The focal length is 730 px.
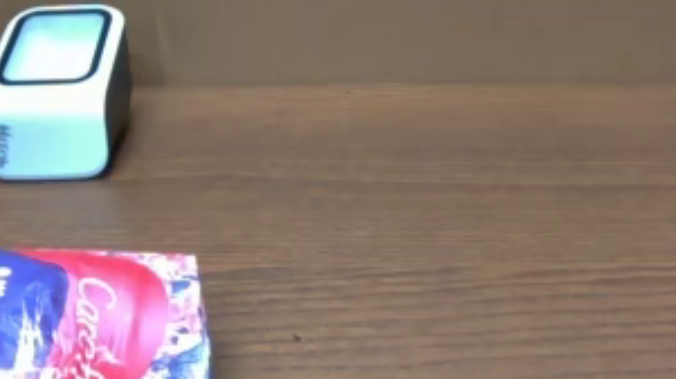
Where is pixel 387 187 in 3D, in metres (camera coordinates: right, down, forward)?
(0.033, -0.002, 0.490)

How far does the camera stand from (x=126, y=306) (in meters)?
0.291

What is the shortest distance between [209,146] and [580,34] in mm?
326

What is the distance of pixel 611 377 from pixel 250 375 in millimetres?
166

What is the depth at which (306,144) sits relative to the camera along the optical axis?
546mm

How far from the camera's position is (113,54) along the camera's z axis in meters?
0.510

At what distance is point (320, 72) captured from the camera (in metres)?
0.640

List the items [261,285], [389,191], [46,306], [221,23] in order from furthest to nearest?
[221,23]
[389,191]
[261,285]
[46,306]

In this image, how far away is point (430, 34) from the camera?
0.618m

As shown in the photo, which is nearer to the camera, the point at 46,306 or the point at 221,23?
the point at 46,306

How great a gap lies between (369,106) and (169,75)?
7.35 inches

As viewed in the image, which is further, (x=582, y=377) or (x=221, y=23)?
(x=221, y=23)

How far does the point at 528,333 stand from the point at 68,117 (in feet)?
1.037

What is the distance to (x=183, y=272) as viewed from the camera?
31.9cm

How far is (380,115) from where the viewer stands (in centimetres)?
58.6

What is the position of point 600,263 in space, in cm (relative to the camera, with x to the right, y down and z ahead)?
(14.7, 4.1, 41.8)

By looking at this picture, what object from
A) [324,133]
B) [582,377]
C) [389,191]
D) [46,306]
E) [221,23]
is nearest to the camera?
[46,306]

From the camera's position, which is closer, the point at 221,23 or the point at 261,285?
the point at 261,285

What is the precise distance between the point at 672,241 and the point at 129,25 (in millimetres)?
456

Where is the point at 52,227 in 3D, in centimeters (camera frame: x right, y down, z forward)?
(-17.9, 2.3, 45.7)

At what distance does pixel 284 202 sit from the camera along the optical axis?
0.475 m

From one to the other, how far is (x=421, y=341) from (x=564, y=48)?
35.6cm

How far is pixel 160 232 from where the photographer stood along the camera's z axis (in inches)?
17.71
